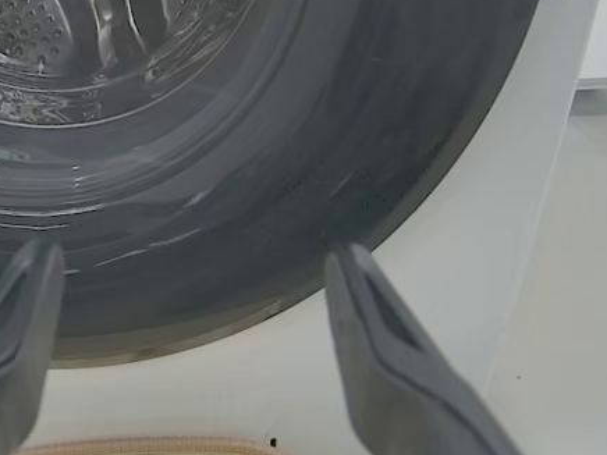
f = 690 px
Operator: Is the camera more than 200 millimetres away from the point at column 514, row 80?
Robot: Yes
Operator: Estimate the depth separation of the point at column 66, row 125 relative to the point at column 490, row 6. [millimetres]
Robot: 89 millimetres
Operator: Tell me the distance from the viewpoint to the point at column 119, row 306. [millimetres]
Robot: 377 millimetres
